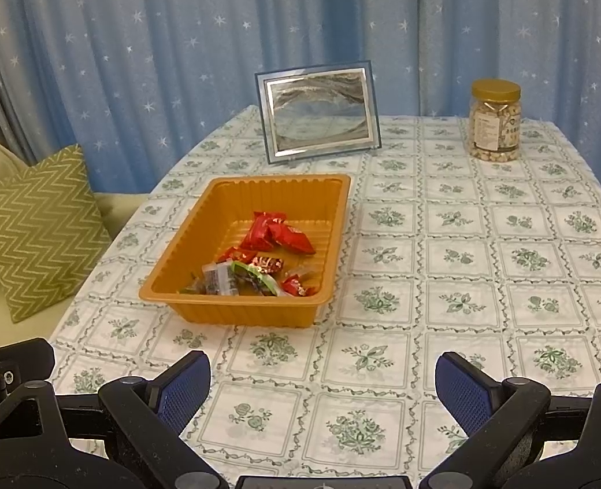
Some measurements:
1. Let me know the depth of the zigzag cushion at (41, 231).
100.2 centimeters
2. Length of the straight line joining the gold lid at (496, 91) and the zigzag cushion at (41, 231)?
110.6 centimeters
3. Estimate how far from the lens the gold lid at (496, 91) is.
67.1 centimeters
4. Give me the depth of the orange plastic tray at (203, 208).
59.4 centimeters
5. Give the depth of point (166, 452) relative to the camera.
6.4 centimeters
6. Camera-to-point (78, 98) range?
116.3 centimeters
7. In terms of distance to the camera, which is greater: point (470, 186) or point (562, 83)?
point (562, 83)
